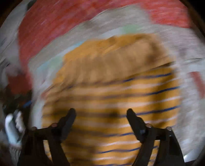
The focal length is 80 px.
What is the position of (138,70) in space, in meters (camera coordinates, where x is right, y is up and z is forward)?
(0.089, 0.042, 0.172)

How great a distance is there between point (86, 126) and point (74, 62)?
0.715 feet

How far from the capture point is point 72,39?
0.327 meters

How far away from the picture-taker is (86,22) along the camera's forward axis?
0.267 m

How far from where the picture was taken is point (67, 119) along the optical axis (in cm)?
8.1

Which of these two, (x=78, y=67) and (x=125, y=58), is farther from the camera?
(x=78, y=67)

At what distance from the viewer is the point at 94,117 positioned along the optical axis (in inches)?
5.98

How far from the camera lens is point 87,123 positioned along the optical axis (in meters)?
0.150

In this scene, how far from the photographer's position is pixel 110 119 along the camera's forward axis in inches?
5.64

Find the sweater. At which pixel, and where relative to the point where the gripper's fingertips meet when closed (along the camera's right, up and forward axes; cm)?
[113,81], offset (2.6, 5.0, 5.5)

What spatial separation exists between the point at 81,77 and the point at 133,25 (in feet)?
1.035

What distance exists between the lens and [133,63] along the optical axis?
18.3 centimetres

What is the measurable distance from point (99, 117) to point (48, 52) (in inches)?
18.76

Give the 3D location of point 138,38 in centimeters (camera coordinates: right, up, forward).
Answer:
(12.2, 16.5, 20.1)

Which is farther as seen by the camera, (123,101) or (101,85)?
(101,85)

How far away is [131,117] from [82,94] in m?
0.135

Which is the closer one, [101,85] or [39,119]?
[101,85]

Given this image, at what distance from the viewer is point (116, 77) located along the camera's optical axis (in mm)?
189
